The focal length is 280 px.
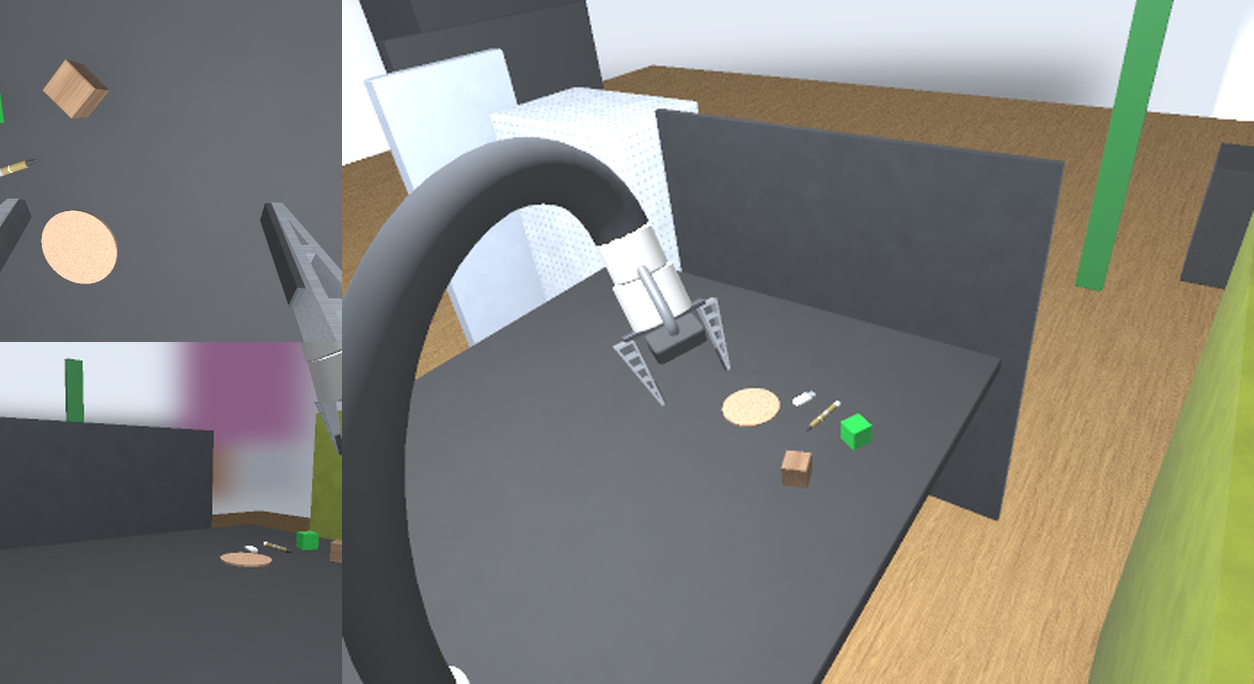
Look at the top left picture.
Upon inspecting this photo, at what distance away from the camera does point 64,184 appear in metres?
0.33

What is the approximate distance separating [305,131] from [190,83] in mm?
123

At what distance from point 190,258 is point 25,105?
10.13 inches

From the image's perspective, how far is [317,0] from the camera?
0.812 ft

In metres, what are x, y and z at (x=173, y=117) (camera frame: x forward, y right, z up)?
(0.291, 0.003, 0.055)

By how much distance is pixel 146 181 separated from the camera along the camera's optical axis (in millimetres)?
312

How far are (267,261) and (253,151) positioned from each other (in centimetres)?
12.5

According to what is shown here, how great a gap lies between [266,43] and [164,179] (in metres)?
0.17

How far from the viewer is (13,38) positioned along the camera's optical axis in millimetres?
300

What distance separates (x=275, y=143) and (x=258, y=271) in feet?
0.48

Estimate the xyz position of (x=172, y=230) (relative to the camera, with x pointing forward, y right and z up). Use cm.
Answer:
(32.1, 0.2, -6.8)

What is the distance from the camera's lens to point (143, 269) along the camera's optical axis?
339 millimetres

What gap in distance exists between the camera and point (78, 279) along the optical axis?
0.35 meters

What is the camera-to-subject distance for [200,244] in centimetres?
31.9

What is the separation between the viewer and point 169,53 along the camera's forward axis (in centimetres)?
27.8

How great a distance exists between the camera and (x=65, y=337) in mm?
383

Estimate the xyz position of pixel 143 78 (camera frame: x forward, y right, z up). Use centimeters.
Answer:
(28.7, -2.8, 9.5)
